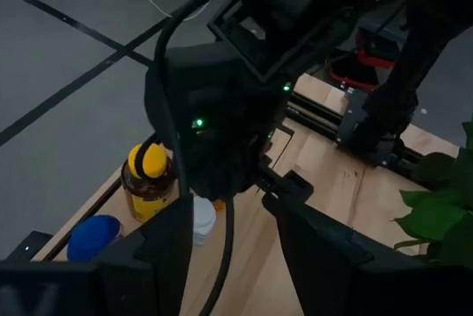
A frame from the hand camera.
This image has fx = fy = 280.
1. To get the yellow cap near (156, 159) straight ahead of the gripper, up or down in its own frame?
down
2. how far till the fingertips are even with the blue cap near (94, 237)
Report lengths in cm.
18.4 cm
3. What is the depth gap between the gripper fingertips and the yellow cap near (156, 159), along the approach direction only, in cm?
23.7 cm
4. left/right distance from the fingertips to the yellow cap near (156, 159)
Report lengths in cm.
left 8.3 cm
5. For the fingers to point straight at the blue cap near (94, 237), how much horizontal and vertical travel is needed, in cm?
left 15.2 cm, down 14.2 cm
